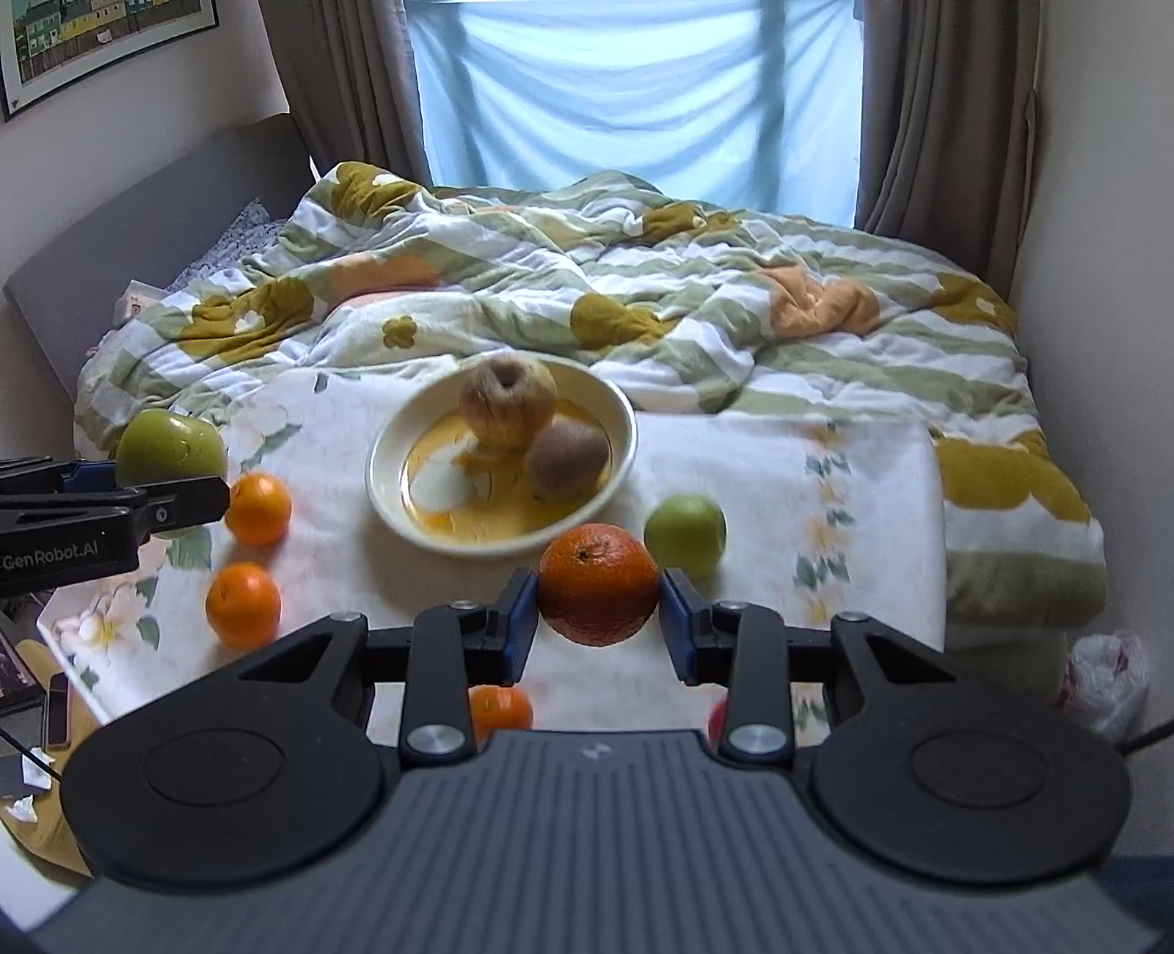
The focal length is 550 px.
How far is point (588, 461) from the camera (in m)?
0.347
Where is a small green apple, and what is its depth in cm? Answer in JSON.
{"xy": [687, 534], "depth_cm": 29.7}
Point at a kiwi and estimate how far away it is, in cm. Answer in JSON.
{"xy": [569, 459], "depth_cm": 34.6}
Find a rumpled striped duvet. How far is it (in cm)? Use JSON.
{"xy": [661, 294], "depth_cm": 91.4}
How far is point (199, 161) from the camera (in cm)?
105.5
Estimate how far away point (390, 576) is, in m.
0.337
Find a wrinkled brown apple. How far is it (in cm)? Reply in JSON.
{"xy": [507, 402], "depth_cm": 36.2}
